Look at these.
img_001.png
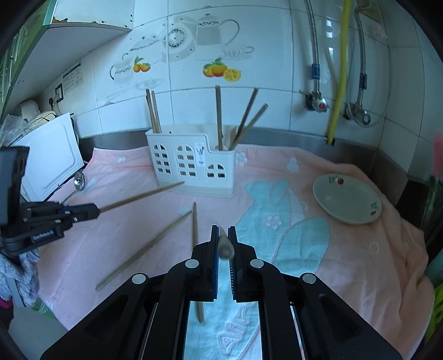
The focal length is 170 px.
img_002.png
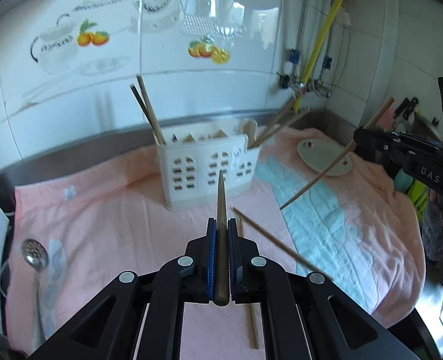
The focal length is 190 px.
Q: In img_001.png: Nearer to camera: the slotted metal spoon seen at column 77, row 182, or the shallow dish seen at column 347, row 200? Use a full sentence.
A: Of the slotted metal spoon seen at column 77, row 182 and the shallow dish seen at column 347, row 200, the camera is closer to the shallow dish.
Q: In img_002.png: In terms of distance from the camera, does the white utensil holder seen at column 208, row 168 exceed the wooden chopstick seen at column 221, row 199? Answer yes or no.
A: Yes.
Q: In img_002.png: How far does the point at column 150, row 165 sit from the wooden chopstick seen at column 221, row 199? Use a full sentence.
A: The distance separating the wooden chopstick seen at column 221, row 199 and the point at column 150, row 165 is roughly 300 millimetres.
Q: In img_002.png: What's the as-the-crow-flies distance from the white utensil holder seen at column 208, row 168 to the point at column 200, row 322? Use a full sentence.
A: The Euclidean distance from the white utensil holder seen at column 208, row 168 to the point at column 200, row 322 measures 244 millimetres.
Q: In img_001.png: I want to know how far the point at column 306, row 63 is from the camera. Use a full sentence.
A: Along the camera's viewing axis, the point at column 306, row 63 is 302 millimetres out.
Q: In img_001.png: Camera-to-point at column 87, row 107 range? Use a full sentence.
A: The depth of the point at column 87, row 107 is 467 millimetres.
